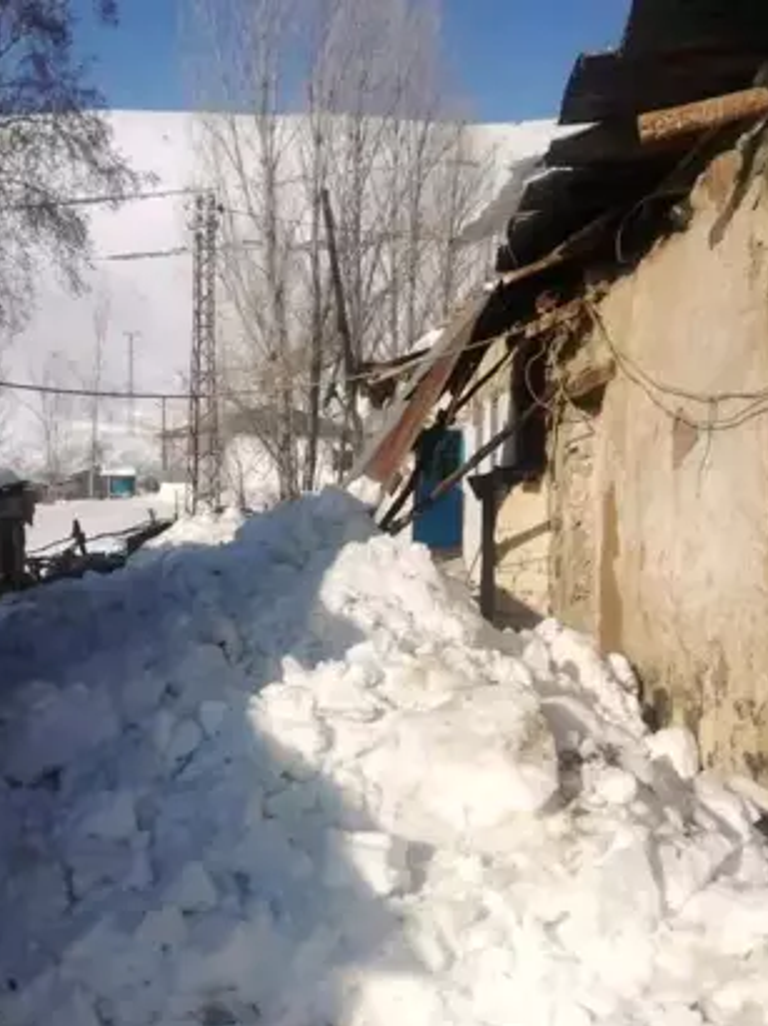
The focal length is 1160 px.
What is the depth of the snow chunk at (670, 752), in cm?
547.7
